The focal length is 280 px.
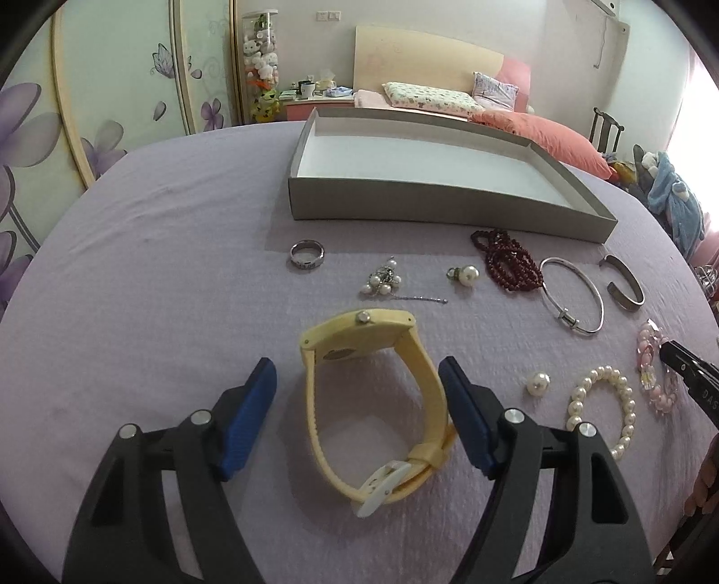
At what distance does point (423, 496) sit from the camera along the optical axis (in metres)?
0.090

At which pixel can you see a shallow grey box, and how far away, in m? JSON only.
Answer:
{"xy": [449, 209], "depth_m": 0.186}

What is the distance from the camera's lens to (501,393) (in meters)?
0.119

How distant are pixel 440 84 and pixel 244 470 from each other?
2.339 meters

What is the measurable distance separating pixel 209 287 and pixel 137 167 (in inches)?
12.66

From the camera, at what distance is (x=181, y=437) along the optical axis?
60 mm

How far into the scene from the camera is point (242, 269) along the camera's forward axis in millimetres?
160

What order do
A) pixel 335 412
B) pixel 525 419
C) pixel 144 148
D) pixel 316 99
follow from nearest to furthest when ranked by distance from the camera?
pixel 525 419 → pixel 335 412 → pixel 144 148 → pixel 316 99

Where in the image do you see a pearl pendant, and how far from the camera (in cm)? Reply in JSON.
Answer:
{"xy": [465, 274], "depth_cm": 15.7}

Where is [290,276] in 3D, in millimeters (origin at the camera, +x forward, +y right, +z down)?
(159, -40, -10)

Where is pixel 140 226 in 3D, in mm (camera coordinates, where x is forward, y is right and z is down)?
(187, -197, -60)

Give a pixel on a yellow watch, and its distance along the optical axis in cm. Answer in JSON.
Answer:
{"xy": [373, 382], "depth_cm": 12.2}

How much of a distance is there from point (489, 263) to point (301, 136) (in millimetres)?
198

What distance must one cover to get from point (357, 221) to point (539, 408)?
16.8 cm

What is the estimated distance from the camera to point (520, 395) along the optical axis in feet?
0.389

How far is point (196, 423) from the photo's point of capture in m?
0.068

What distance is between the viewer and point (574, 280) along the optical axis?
174 mm

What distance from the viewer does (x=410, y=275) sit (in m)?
0.165

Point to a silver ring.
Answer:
[306,255]

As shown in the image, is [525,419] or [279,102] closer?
[525,419]

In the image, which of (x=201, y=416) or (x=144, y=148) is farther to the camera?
(x=144, y=148)
